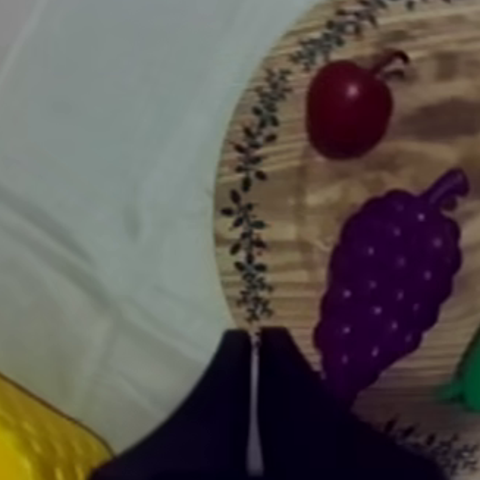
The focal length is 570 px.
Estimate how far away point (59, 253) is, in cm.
41.1
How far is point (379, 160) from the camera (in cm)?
33.7
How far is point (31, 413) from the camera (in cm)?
33.7
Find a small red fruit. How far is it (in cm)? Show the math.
Position in the image: (350, 97)
Opposite edges: (311, 87), (390, 112)
Apparent span = sqrt((390 - 311)^2 + (112 - 87)^2) = 83 px
Physical span ≈ 4.8 cm
Depth = focal length * physical span / apparent span = 570 * 4.8 / 83 = 33.0 cm
